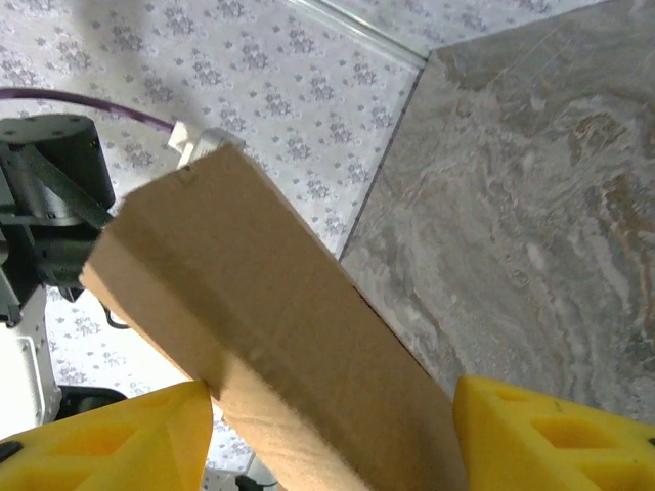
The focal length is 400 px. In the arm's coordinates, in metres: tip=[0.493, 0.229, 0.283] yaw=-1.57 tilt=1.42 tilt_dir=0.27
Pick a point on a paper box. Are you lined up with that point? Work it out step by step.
Paper box: at (276, 338)
Where the gripper would land if it went straight down: (333, 397)
Offset right in the image ≈ 0.014 m (measured in the arm's xy plane; from this camera angle, the point appears left of the landing spot)
Offset up in the image ≈ 0.001 m
Image right, in the arm's axes = (cos(yaw), sin(yaw)) = (cos(-1.57), sin(-1.57)) = (0.001, -1.000)
Image up, in the arm's axes = (-sin(yaw), cos(yaw)) = (1.000, 0.001)
Move = offset right × image right + offset up × image up = 0.014 × (0.001, -1.000) + 0.001 × (1.000, 0.001) = (0.001, -0.014) m
New position = tip + move = (0.493, 0.229) + (0.001, -0.014) = (0.494, 0.215) m
Distance to move = √(0.001² + (-0.014)²) = 0.014 m
Lined up (within 0.02 m)? 0.014 < 0.02, so yes
